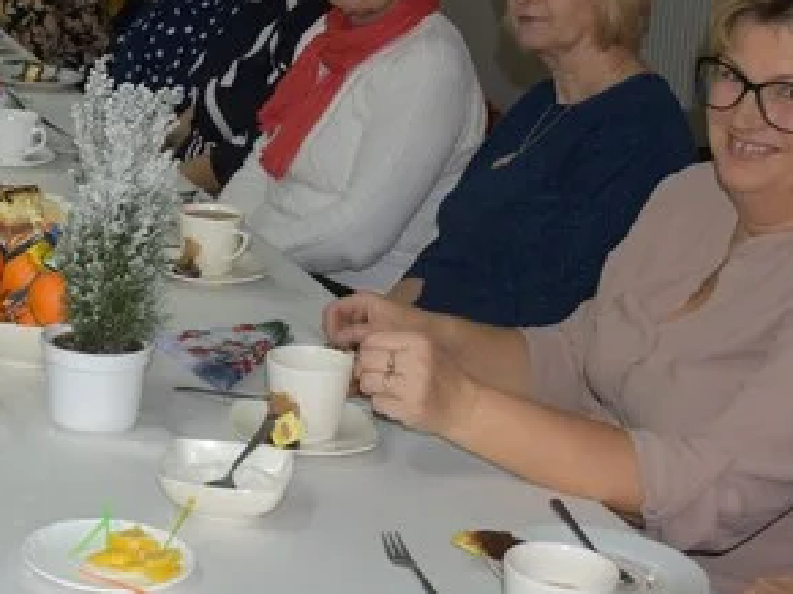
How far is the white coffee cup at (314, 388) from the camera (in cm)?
193.3
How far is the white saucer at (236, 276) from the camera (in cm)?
260.3
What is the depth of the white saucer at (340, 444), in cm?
197.6
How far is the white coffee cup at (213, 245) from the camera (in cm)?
257.0
